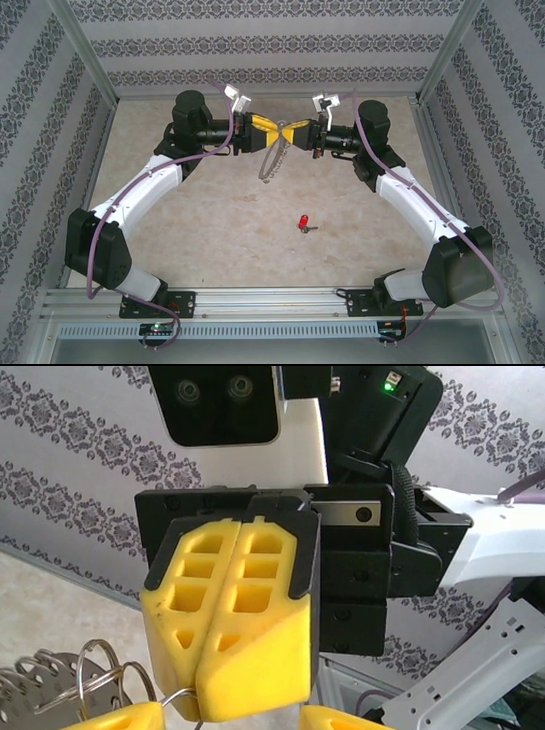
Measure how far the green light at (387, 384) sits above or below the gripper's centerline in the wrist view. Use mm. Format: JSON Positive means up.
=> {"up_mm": 63}
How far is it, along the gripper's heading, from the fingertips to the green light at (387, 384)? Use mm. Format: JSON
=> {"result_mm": 154}
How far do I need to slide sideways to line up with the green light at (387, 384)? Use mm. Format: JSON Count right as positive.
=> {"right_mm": 75}
